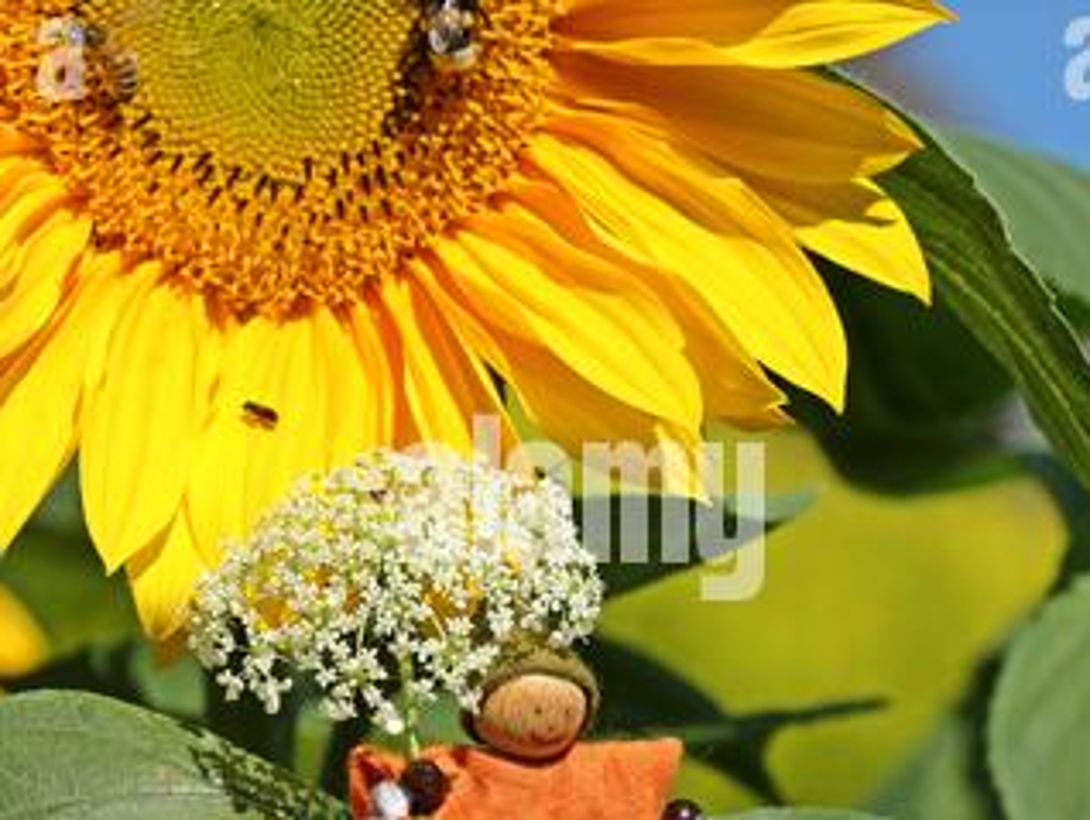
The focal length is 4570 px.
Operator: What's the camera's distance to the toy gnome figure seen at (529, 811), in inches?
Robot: 25.8
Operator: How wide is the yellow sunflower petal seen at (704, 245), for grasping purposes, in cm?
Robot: 1.7
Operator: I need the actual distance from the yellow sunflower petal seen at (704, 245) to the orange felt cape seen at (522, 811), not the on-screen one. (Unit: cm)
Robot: 10.8
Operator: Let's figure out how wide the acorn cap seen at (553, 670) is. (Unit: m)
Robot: 0.015
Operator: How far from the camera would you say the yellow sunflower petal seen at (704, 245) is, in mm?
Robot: 715
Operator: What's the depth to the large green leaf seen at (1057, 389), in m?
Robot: 0.689
